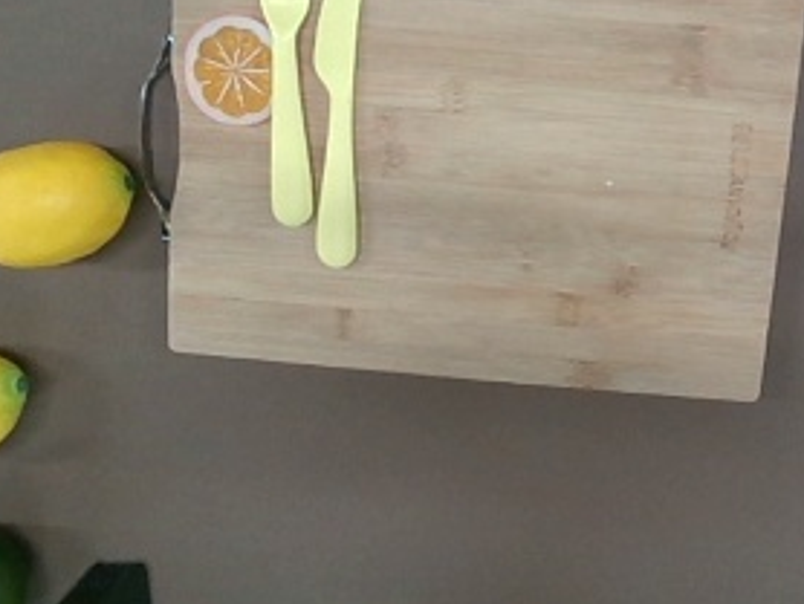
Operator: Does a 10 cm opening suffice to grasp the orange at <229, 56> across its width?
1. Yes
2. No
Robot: 1
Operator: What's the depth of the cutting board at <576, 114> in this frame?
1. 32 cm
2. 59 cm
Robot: 2
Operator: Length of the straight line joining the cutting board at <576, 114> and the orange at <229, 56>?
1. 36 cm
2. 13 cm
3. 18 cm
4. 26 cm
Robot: 3
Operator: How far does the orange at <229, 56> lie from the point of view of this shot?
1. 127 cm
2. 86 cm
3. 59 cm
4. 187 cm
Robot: 3
